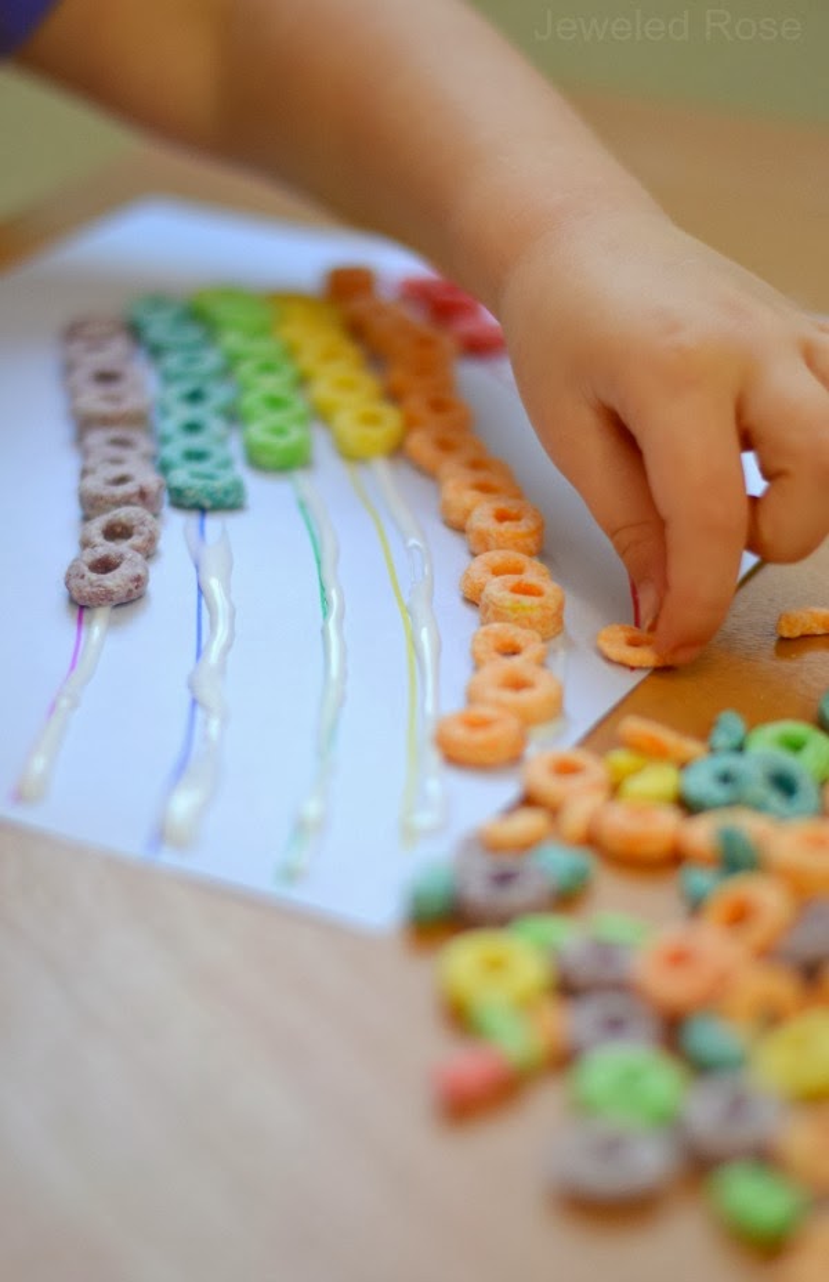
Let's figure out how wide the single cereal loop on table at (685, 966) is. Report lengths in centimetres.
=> Around 1.4 cm
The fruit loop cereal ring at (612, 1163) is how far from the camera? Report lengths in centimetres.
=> Around 25.2 cm
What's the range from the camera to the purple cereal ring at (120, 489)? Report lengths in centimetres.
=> Around 38.5 cm
